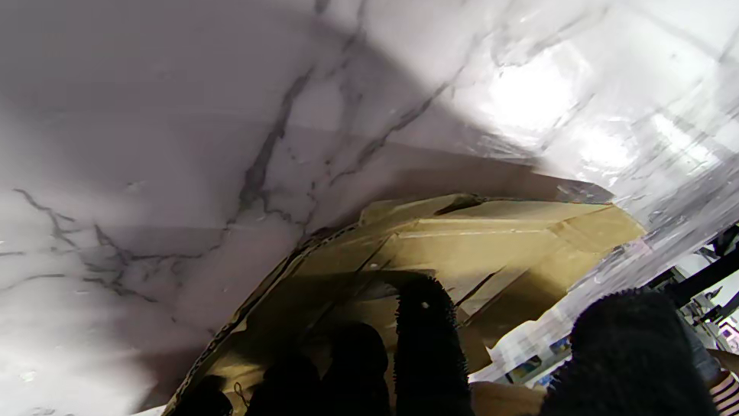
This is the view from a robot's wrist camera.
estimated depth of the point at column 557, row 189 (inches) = 6
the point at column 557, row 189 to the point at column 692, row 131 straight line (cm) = 9
